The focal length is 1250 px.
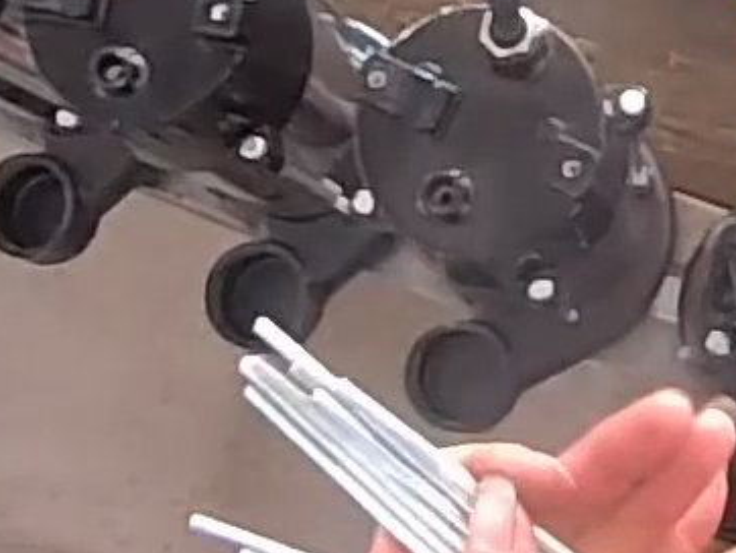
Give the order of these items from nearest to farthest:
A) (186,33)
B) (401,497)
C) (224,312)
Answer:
1. (401,497)
2. (186,33)
3. (224,312)

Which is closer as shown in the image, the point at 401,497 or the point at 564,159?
the point at 401,497

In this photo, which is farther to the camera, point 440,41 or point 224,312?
point 224,312

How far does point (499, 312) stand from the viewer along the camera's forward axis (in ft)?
2.007

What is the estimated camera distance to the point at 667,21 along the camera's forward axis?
2.111 feet

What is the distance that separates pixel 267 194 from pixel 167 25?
0.647ft

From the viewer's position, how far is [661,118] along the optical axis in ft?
2.113

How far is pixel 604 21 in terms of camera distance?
0.657 metres

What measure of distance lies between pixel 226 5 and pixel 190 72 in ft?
0.091

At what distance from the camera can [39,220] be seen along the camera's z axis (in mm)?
710

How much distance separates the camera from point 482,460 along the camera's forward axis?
12.72 inches

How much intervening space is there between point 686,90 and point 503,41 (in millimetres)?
272

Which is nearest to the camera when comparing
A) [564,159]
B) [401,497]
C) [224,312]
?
[401,497]

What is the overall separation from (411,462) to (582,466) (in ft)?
0.149

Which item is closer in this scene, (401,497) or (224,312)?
(401,497)

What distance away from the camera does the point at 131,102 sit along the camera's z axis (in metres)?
0.453

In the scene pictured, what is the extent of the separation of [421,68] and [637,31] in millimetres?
265

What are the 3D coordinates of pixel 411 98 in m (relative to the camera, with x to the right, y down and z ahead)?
(0.015, -0.059, 0.420)

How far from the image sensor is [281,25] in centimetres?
48.7

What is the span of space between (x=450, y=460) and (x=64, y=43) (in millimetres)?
229

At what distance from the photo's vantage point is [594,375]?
618 mm

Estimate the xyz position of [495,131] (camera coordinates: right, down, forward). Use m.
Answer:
(0.042, -0.048, 0.414)

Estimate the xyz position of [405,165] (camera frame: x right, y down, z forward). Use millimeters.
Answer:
(13, -37, 422)
